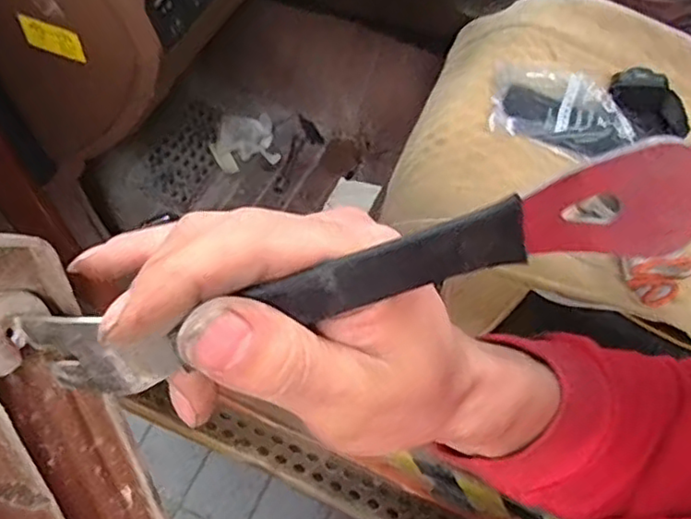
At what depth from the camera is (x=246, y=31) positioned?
1.203m

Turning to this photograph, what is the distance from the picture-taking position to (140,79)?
668 millimetres

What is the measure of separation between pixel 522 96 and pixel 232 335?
2.651 ft

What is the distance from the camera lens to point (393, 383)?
0.666 ft

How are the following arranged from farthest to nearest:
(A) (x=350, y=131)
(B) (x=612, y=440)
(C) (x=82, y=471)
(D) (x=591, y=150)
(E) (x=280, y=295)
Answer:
(A) (x=350, y=131), (D) (x=591, y=150), (B) (x=612, y=440), (C) (x=82, y=471), (E) (x=280, y=295)

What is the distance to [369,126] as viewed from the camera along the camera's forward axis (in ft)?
4.110

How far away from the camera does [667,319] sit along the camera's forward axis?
78.6 cm

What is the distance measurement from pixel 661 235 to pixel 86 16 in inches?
22.71

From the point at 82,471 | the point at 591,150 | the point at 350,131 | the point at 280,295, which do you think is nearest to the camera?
the point at 280,295

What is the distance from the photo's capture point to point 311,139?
4.189 ft

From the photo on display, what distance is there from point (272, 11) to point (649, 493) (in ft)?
3.431

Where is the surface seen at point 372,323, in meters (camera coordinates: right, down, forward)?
(0.008, 0.020, 0.200)

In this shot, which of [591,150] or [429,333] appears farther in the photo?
[591,150]

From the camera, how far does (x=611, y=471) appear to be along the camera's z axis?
1.068 ft

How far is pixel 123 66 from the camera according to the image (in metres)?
0.654

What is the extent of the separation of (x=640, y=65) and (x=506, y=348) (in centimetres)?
80.1

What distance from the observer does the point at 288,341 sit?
0.581 ft

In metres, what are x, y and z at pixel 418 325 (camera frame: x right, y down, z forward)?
(0.022, 0.021, 0.204)

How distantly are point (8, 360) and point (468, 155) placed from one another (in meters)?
0.761

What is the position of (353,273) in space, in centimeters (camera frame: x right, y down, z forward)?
(0.2, 0.5, 18.4)

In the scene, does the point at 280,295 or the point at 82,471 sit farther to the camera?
the point at 82,471

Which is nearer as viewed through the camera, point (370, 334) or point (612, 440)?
point (370, 334)

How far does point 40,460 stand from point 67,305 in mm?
58
